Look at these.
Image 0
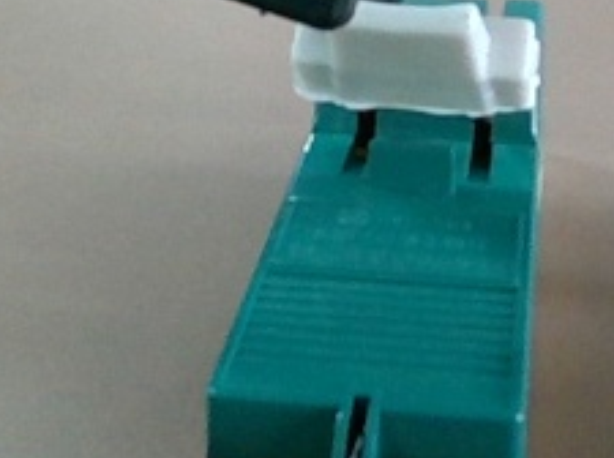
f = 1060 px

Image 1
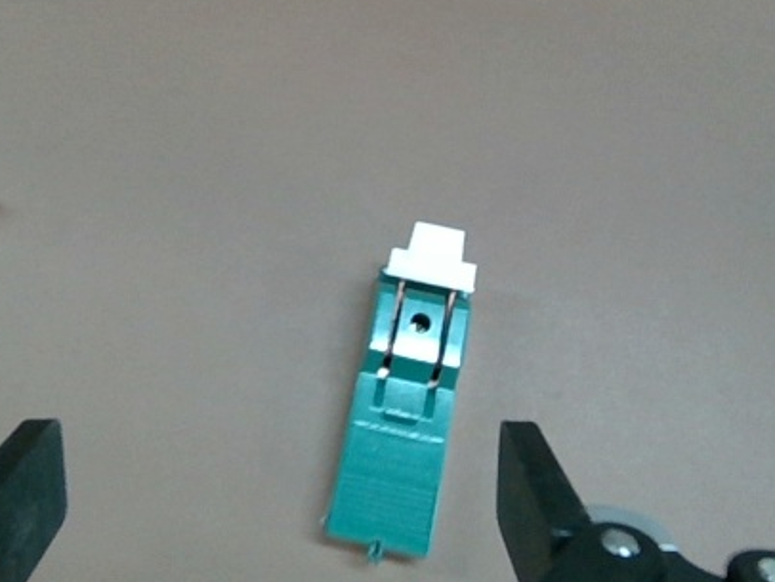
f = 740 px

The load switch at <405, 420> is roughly 4.3 centimetres across.
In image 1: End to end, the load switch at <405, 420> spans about 14.1 centimetres.
